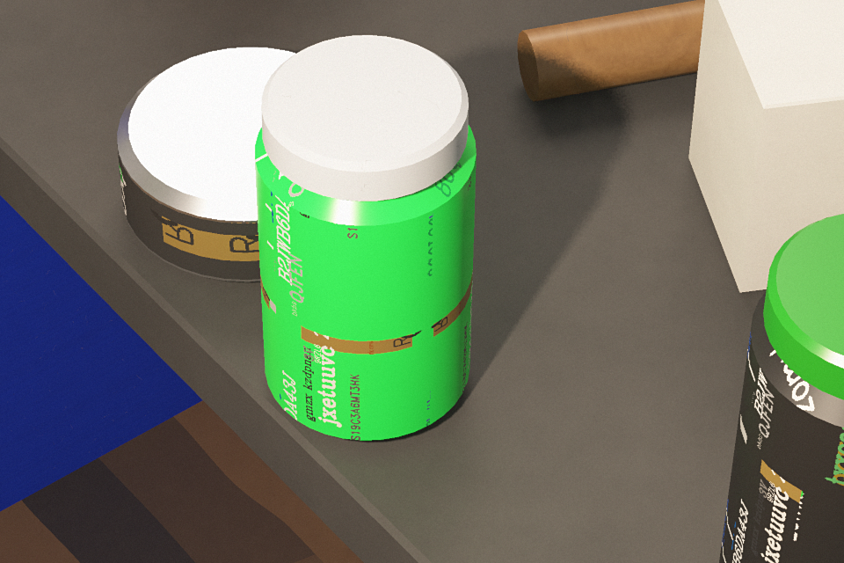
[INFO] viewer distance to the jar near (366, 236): 74.4 cm
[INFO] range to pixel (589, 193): 89.3 cm
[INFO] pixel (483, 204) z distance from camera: 88.8 cm
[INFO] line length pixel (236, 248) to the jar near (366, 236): 11.0 cm
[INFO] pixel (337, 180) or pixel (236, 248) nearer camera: Pixel (337, 180)
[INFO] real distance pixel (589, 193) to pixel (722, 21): 8.5 cm
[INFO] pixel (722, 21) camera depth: 83.9 cm
